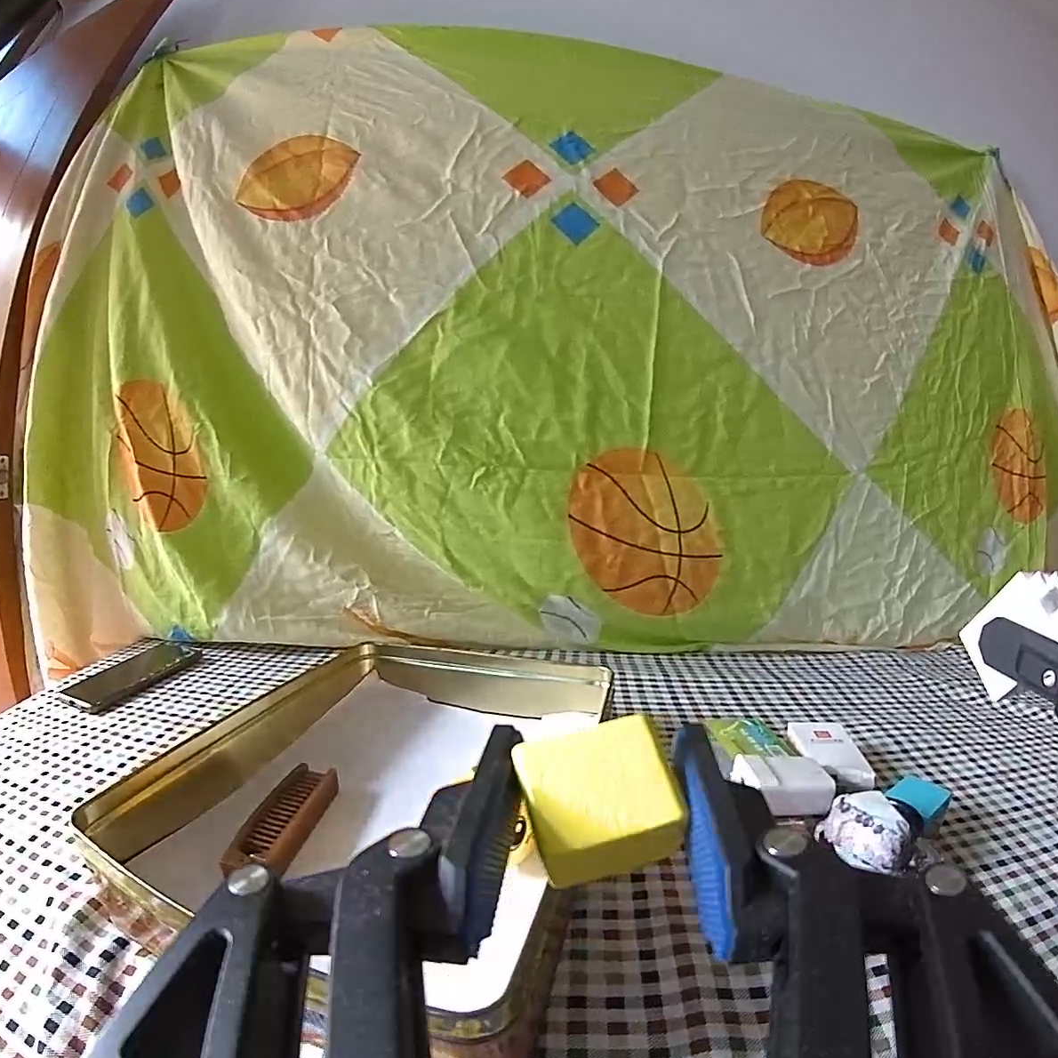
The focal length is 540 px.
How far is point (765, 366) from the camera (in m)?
0.499
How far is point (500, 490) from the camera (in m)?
0.486
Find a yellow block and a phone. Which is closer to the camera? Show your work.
Yellow block: at (600, 791), depth ≈ 9.8 cm
Phone: at (140, 670), depth ≈ 37.4 cm
Comparison: 9.8 < 37.4
Closer: yellow block
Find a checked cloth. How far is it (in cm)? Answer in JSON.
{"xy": [684, 1052], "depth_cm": 13.4}
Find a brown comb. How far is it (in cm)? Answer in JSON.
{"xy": [268, 839], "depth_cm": 19.5}
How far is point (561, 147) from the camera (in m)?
0.413
